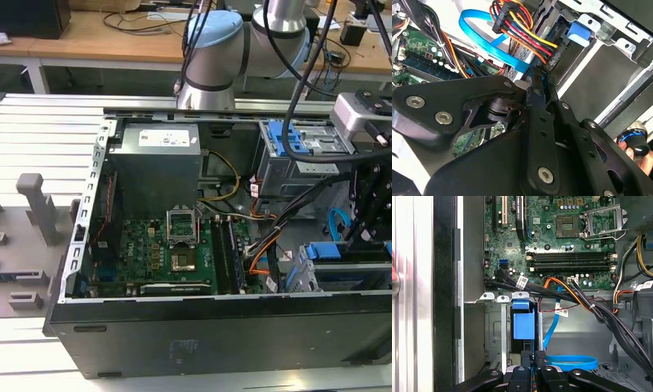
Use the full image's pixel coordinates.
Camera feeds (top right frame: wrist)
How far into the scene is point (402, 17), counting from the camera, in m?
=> 0.232
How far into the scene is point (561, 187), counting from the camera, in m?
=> 0.071
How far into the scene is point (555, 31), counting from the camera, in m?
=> 0.150
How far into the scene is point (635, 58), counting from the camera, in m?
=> 0.144
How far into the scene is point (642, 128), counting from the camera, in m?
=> 0.400
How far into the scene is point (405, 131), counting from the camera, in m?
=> 0.065
